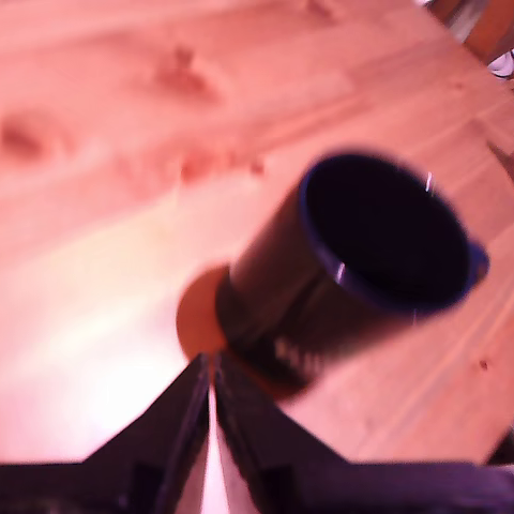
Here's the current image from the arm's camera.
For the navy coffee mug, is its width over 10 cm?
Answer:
No.
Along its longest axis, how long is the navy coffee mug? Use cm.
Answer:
11.8
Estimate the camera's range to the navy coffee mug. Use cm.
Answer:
25.4
